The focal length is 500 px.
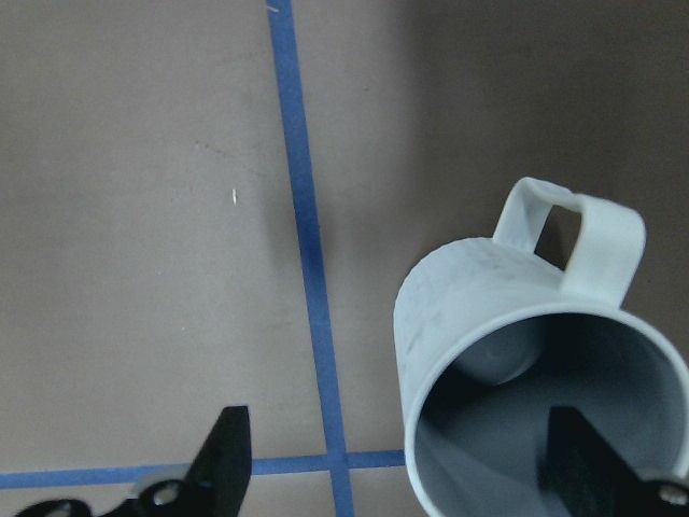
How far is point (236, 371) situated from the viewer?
25.7 cm

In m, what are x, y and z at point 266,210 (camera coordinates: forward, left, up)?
(0.231, 0.040, 0.021)

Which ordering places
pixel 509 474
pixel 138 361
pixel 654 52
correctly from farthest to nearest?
pixel 138 361 > pixel 654 52 > pixel 509 474

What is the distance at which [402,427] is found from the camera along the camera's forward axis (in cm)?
26.4

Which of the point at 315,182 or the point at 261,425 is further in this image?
the point at 261,425

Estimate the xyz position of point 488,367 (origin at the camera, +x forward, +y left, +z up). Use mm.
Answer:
(234, -62, -51)

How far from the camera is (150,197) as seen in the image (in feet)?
0.756

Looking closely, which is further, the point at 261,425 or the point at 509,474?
the point at 261,425

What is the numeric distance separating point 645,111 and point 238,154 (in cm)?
17.5

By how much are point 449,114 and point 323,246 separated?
8.1 cm

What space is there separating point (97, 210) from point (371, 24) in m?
0.149

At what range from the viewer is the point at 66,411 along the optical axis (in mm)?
267

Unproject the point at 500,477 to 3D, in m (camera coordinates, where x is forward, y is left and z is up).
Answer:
(0.183, -0.053, -0.080)

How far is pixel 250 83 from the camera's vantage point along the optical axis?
214 mm

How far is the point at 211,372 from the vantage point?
0.846 ft

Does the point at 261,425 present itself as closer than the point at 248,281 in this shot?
No

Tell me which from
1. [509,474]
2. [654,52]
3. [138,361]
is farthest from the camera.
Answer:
[138,361]

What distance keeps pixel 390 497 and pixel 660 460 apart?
0.160 metres

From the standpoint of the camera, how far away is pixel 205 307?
9.72 inches

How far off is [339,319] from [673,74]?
17.9cm

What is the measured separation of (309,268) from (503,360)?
0.099 meters

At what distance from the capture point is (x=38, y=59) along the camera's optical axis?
8.39 inches

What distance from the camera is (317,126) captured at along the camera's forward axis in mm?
218
